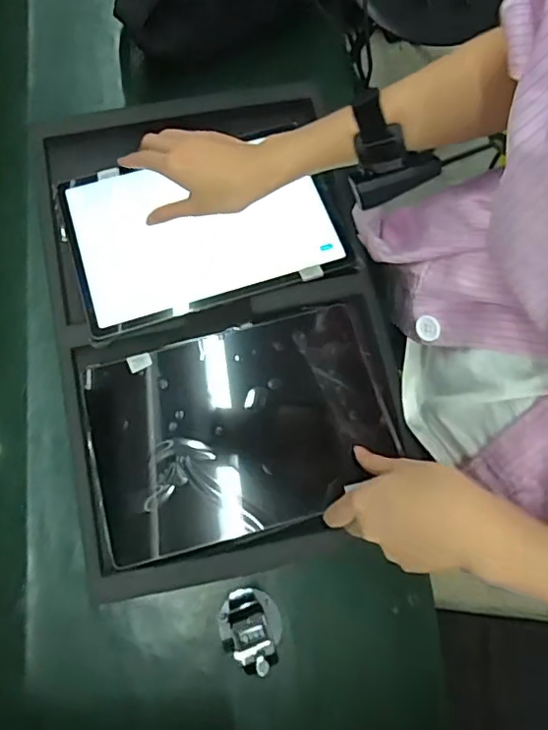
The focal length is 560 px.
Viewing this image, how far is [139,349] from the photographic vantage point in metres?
0.511

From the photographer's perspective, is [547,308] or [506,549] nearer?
[547,308]

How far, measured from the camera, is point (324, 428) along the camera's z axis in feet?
3.515

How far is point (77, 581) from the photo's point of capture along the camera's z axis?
52.4 cm

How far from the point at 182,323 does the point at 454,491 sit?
0.814 feet

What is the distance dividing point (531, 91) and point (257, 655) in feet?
1.431

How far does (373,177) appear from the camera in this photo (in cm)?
46.2

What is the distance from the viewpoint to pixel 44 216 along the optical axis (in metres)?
0.509

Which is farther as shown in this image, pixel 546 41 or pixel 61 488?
pixel 61 488

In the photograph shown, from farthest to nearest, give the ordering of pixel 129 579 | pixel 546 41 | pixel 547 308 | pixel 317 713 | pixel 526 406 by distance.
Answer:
1. pixel 317 713
2. pixel 129 579
3. pixel 526 406
4. pixel 547 308
5. pixel 546 41

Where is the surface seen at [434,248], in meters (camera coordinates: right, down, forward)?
(0.119, -0.091, 0.435)

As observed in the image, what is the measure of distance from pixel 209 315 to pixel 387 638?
319 mm

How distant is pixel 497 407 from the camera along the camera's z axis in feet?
1.357

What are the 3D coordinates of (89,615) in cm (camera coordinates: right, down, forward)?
(-16.4, 21.2, 52.3)

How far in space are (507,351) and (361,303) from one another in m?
0.169

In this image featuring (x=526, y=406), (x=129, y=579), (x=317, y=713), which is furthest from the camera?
(x=317, y=713)

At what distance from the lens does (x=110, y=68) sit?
1.790ft

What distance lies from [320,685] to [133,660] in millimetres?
162

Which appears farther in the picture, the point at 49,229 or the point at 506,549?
the point at 49,229

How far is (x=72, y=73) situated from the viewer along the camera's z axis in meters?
0.524

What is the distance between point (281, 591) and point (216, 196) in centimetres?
35.3

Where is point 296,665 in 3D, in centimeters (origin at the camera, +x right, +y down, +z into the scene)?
(1.3, 25.2, 55.6)

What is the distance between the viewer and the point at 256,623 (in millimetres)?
502
